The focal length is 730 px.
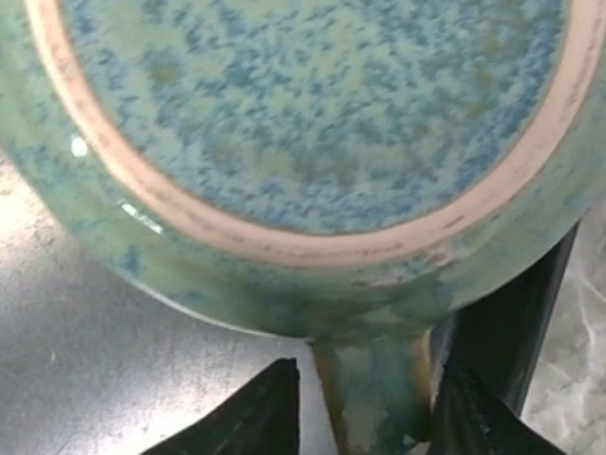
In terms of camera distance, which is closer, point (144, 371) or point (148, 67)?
point (148, 67)

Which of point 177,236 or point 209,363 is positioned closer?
point 177,236

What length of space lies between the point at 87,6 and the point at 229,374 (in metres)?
0.119

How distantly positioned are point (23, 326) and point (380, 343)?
0.106m

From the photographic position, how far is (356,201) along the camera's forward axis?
0.093 meters

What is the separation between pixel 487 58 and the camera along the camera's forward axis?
8.9cm

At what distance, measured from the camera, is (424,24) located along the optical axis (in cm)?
8.9

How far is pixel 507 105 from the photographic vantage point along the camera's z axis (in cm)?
9.0

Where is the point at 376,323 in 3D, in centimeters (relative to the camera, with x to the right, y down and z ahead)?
(1.1, 1.4, 10.6)

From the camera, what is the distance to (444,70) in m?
0.089

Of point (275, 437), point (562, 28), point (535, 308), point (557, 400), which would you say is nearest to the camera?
point (562, 28)

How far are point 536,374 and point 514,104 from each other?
0.395 ft

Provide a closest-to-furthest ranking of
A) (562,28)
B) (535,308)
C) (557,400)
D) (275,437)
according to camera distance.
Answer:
(562,28) → (275,437) → (535,308) → (557,400)

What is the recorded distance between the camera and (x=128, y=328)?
18.6 cm

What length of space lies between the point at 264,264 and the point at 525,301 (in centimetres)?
9.7

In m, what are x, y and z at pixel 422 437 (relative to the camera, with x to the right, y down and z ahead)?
(0.022, 0.039, 0.131)

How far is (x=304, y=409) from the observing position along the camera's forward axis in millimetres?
191

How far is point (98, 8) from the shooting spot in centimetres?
8.8

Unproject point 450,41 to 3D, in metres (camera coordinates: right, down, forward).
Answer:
(0.018, -0.023, 0.089)

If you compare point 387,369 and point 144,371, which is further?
point 144,371

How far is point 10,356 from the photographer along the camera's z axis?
187mm

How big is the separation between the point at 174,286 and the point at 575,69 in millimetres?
60

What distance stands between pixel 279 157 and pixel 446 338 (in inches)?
4.29
